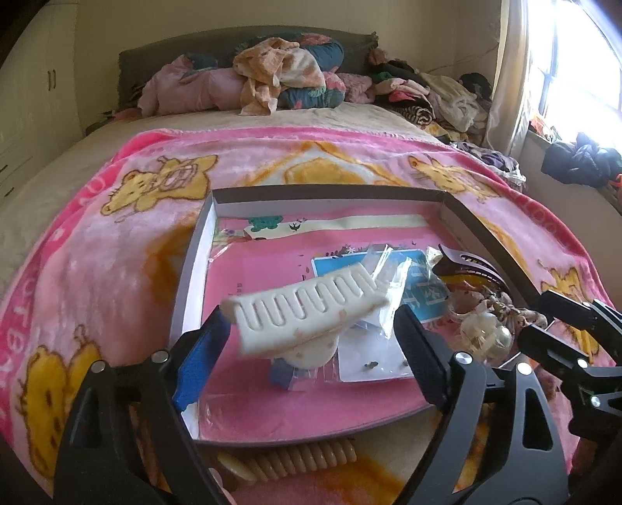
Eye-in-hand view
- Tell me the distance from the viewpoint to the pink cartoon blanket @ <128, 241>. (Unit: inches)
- approximately 8.4 inches
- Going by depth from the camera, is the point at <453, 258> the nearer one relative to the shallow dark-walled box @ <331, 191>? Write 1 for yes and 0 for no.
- 1
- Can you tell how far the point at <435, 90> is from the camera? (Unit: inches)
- approximately 49.9 inches
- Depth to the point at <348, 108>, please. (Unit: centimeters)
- approximately 106.2 centimeters
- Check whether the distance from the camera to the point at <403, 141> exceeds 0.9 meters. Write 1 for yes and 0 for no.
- 0
